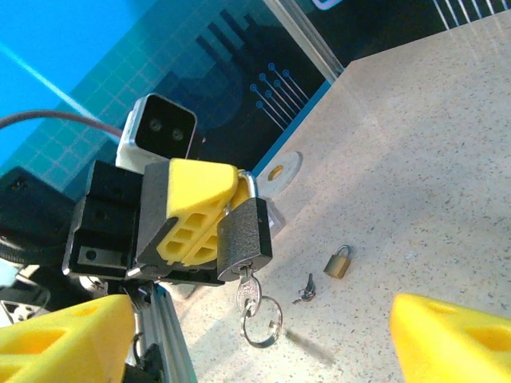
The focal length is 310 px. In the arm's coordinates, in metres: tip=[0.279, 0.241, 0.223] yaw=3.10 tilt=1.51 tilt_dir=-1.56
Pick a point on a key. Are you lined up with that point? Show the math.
Key: at (249, 293)
Going straight down, the gripper lands: below the image
Error right in the image ≈ -0.020 m
Error up in the image ≈ 0.029 m
Image right, in the arm's axes = (cos(yaw), sin(yaw)) = (cos(3.10), sin(3.10)) = (-0.999, 0.042)
Image up, in the arm's axes = (-sin(yaw), cos(yaw)) = (-0.042, -0.999)
Move = error right * image right + error up * image up = -0.020 * (-0.999, 0.042) + 0.029 * (-0.042, -0.999) = (0.019, -0.030) m
Target = tip + move = (0.279, 0.241) + (0.019, -0.030) = (0.298, 0.211) m
Length of the move = sqrt(0.019^2 + (-0.030)^2) = 0.036 m
Lined up (within 0.02 m)? 0.036 >= 0.02, so no
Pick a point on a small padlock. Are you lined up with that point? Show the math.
Small padlock: at (339, 261)
Going straight down, the gripper lands: below the image
Error right in the image ≈ -0.048 m
Error up in the image ≈ 0.213 m
Image right, in the arm's axes = (cos(yaw), sin(yaw)) = (cos(3.10), sin(3.10)) = (-0.999, 0.042)
Image up, in the arm's axes = (-sin(yaw), cos(yaw)) = (-0.042, -0.999)
Move = error right * image right + error up * image up = -0.048 * (-0.999, 0.042) + 0.213 * (-0.042, -0.999) = (0.039, -0.215) m
Target = tip + move = (0.279, 0.241) + (0.039, -0.215) = (0.318, 0.026) m
Length of the move = sqrt(0.039^2 + (-0.215)^2) = 0.219 m
Lined up (within 0.02 m)? 0.219 >= 0.02, so no
